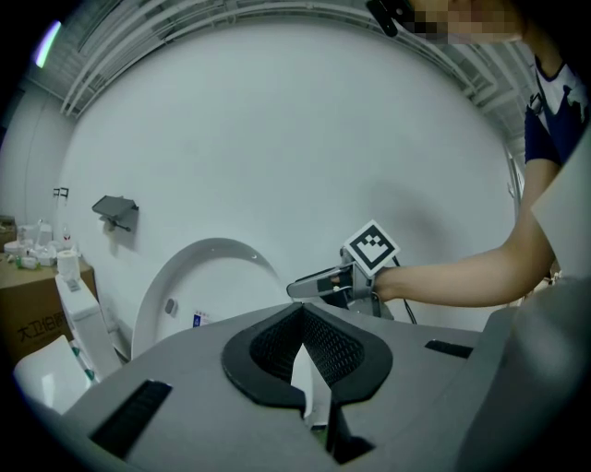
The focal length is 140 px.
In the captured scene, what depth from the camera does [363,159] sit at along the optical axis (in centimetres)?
35.9

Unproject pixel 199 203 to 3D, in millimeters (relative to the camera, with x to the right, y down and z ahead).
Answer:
(-285, -92, 349)

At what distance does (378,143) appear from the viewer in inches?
14.04

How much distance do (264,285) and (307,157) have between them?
14.60 inches

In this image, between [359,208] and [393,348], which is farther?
[359,208]

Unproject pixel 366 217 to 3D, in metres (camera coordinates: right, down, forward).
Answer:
(0.189, -0.050, 0.368)

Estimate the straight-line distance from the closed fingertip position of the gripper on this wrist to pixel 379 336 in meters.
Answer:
0.064

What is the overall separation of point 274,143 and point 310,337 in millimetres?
430

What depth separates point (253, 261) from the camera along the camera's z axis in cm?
36.0

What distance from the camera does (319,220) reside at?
14.28 inches

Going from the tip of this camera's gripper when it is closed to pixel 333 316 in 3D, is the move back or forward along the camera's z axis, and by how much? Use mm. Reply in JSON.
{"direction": "back", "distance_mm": 28}

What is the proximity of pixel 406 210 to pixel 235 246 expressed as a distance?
1.705 ft

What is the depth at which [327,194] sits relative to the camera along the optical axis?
36.1 cm

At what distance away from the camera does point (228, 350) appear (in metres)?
0.047

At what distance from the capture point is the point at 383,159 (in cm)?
36.0

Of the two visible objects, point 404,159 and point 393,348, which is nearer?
point 393,348

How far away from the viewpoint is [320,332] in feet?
0.264

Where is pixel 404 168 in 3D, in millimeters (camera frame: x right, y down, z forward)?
(346, -218, 365)

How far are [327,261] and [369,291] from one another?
174 millimetres

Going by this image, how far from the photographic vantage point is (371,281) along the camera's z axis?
0.191 meters

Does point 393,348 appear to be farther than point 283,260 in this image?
No

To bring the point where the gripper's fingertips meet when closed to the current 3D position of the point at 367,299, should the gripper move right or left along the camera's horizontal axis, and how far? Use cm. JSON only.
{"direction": "right", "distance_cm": 10.4}

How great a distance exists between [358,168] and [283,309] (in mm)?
406

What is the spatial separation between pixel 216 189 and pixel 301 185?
0.783 ft

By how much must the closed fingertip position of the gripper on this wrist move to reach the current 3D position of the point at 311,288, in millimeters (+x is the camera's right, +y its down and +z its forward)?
(14, 36, 116)
